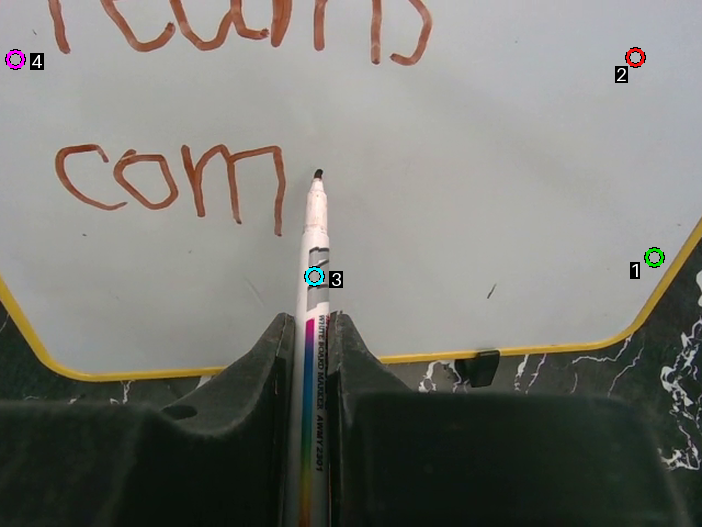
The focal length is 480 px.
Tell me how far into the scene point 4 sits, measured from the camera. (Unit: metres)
roughly 0.155 m
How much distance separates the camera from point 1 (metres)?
roughly 0.254 m
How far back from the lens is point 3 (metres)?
roughly 0.146 m
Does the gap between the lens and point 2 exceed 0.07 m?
yes
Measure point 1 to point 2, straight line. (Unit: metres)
roughly 0.117 m
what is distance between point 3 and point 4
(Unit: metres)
roughly 0.125 m
